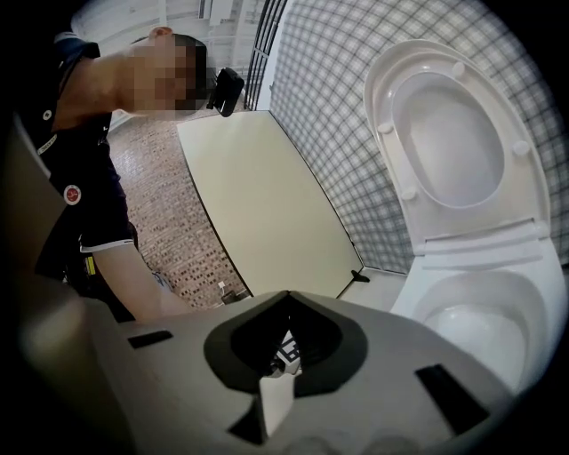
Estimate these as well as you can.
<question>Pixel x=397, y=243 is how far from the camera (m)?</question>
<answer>0.621</answer>
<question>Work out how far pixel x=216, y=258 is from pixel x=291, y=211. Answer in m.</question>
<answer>1.801</answer>
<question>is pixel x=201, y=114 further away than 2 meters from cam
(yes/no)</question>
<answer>Yes</answer>
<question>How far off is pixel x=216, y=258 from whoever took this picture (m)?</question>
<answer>2.106</answer>
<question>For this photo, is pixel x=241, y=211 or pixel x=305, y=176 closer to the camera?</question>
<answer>pixel x=241, y=211</answer>
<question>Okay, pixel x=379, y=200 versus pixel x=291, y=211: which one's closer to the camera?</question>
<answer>pixel x=379, y=200</answer>
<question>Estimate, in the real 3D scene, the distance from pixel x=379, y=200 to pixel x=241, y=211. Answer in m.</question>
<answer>0.805</answer>
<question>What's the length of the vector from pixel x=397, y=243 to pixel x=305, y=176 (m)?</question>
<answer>0.798</answer>
